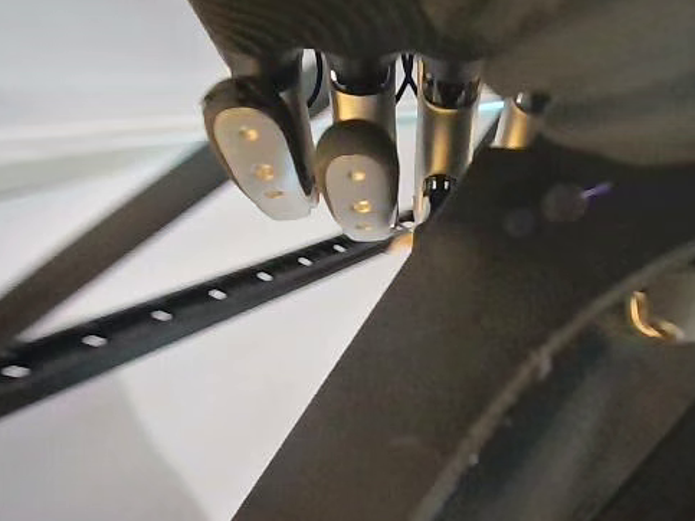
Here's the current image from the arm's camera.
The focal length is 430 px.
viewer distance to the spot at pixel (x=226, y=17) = 8 cm
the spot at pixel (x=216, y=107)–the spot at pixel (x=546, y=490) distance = 12 cm
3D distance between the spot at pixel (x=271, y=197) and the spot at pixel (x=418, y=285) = 6 cm
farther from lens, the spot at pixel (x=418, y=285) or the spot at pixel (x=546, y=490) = the spot at pixel (x=546, y=490)
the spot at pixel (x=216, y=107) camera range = 9 cm
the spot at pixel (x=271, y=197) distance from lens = 12 cm
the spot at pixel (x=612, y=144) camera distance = 6 cm
